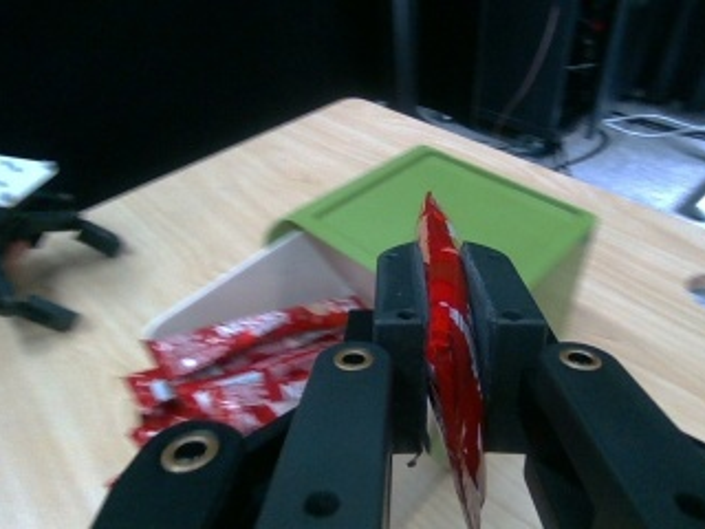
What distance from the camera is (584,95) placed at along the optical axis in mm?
1709

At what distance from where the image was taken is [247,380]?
0.802ft

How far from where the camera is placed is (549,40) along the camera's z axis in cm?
143.4

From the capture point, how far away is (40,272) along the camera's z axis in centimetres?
48.8

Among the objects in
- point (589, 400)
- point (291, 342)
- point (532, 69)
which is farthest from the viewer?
point (532, 69)

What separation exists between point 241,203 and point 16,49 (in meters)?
0.59

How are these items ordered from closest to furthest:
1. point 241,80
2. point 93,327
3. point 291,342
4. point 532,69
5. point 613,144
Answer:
point 291,342 → point 93,327 → point 241,80 → point 532,69 → point 613,144

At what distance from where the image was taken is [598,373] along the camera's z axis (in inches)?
2.51

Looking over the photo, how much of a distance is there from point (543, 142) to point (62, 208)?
5.071 feet

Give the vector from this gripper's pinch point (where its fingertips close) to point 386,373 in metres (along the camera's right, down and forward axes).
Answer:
(-0.013, 0.009, -0.044)

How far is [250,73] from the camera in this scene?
3.828ft

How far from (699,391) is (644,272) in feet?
0.41

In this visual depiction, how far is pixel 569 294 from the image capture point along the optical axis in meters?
0.29

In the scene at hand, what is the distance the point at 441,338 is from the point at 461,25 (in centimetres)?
176.2

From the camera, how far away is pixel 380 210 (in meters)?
0.29

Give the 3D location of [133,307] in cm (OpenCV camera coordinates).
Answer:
(-19.1, 3.8, 43.5)

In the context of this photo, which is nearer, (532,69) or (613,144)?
(532,69)

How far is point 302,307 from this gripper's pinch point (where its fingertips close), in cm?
19.4

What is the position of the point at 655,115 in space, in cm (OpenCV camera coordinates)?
(127.1, -62.5, 190.1)

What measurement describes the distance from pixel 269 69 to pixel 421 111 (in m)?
0.82

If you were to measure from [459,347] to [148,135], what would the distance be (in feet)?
3.57

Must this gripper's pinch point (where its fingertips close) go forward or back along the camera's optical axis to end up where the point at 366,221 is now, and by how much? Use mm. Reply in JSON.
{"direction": "forward", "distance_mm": 174}

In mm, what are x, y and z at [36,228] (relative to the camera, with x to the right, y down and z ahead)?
(-273, -32, 437)

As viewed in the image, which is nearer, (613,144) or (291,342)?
(291,342)

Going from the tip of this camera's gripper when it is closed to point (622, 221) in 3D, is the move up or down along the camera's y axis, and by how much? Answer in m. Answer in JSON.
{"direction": "up", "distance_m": 0.049}

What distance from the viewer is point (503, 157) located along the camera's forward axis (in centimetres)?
57.1

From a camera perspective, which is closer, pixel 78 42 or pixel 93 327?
pixel 93 327
